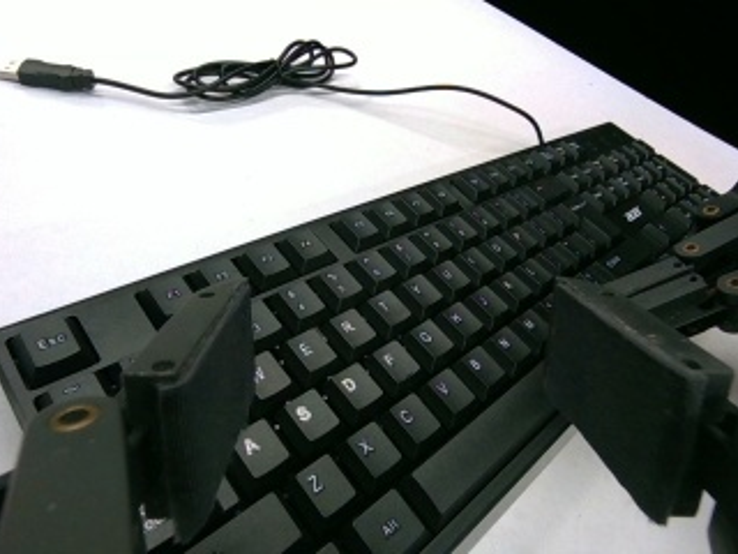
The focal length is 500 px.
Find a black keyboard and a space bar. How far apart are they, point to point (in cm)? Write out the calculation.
Black keyboard: pixel (404, 418), depth ≈ 16.1 cm
Space bar: pixel (453, 476), depth ≈ 15.4 cm
Offset in the image plane ≈ 2.1 cm
Depth offset = 16.1 - 15.4 = 0.7 cm
Total distance = √(offset in the image plane² + depth offset²) = √(2.1² + 0.7²) = 2.2 cm
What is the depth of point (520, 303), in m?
0.215
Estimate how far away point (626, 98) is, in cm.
51.3
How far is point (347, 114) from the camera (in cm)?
33.4
